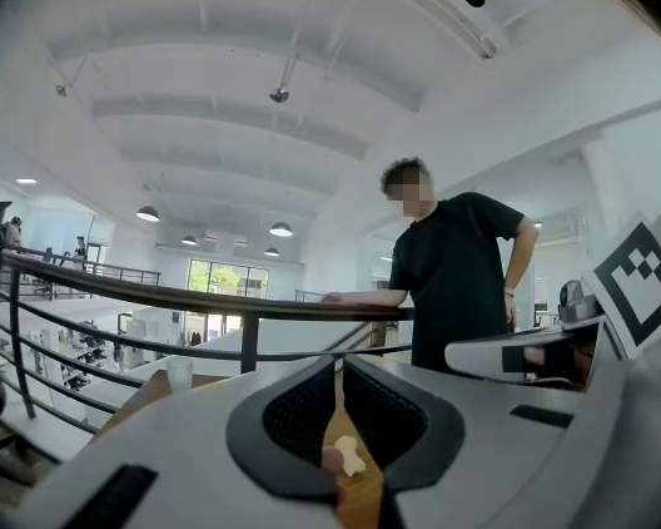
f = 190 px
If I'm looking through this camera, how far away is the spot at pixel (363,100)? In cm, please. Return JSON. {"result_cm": 220.2}
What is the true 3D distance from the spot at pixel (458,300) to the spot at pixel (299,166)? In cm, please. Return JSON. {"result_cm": 387.6}
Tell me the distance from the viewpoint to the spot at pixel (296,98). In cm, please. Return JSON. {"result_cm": 219.7}
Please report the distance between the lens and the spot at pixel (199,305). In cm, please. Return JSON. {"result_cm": 61.3}
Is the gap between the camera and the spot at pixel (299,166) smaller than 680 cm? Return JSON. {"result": true}
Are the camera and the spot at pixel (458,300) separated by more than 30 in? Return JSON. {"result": false}
